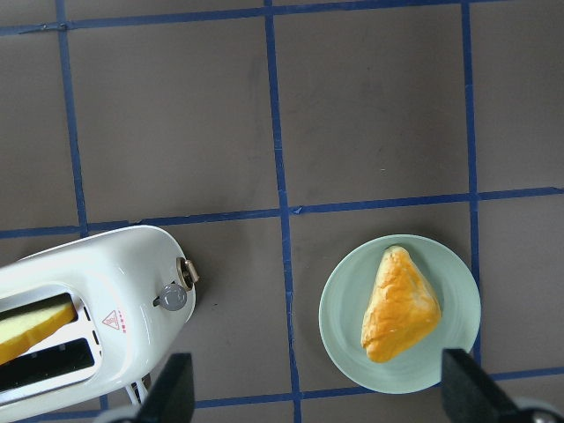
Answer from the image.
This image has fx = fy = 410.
Question: I'd like to know the distance between pixel [465, 270] and pixel [374, 323]. Answer in millimeters. Digits only.
Answer: 135

Question: Give me the depth of pixel [270, 49]. Answer in millimeters. Digits only.
Answer: 487

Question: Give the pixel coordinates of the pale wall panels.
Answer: Not in frame.

Question: What is the true 3D distance from pixel [352, 367] to the green plate at pixel [345, 327]? Answer in millimeters. Digits only.
Answer: 51

